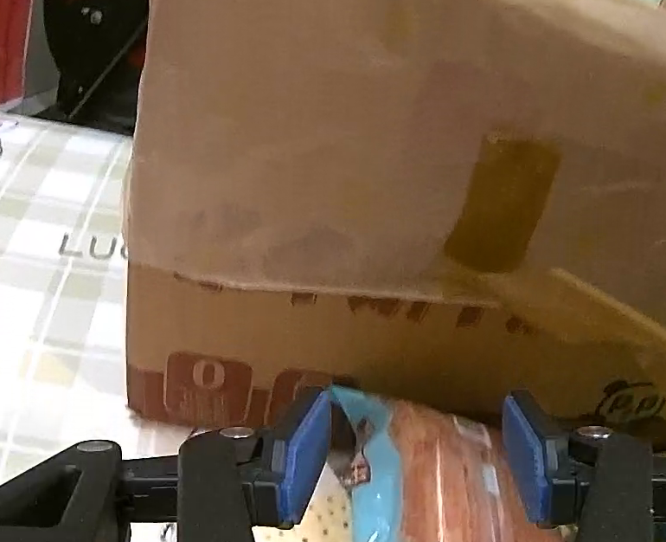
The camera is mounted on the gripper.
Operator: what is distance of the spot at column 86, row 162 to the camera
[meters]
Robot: Looks like 0.460m.
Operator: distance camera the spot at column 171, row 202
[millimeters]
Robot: Roughly 225mm.
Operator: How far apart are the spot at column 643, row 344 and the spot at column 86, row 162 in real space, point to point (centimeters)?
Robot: About 39.4cm, straight-line.
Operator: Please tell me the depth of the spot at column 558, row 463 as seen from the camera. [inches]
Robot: Close to 4.0in.
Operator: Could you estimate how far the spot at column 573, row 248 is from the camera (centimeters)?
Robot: Close to 24.2cm.
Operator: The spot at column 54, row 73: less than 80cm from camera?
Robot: No.
